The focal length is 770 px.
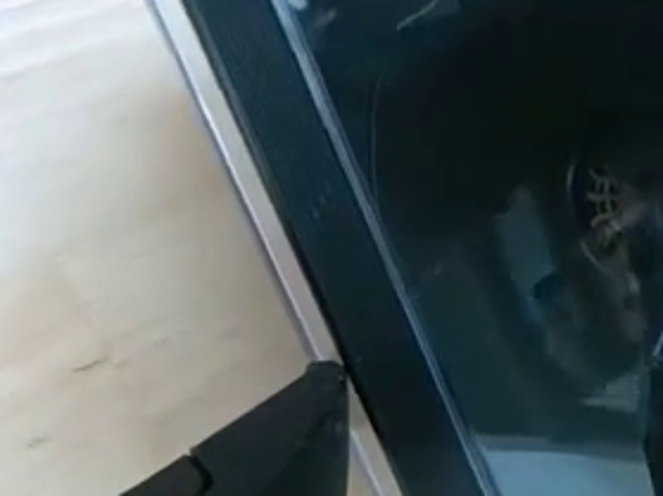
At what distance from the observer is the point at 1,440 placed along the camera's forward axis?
148 millimetres

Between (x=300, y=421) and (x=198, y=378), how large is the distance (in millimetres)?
79

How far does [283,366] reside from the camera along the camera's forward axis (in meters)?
0.165

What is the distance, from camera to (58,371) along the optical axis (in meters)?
0.152

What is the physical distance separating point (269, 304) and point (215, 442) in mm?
86

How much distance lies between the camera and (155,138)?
0.159 metres

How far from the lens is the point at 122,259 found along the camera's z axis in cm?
15.6

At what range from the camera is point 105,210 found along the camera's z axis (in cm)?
15.5

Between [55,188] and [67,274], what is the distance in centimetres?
1.7

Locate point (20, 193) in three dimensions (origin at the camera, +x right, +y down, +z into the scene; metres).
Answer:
(-0.058, -0.010, 0.151)

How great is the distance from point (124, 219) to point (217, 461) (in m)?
0.091

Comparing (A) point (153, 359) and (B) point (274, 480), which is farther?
(A) point (153, 359)

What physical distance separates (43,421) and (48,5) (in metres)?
0.080

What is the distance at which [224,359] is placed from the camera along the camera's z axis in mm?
161

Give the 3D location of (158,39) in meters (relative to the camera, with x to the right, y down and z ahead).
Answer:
(-0.035, -0.042, 0.160)

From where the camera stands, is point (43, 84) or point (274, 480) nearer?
point (274, 480)

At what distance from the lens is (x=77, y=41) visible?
0.155 m

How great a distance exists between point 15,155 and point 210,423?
64 millimetres

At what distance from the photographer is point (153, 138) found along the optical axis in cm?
15.9

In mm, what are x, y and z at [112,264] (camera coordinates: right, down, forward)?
(-42, 3, 155)
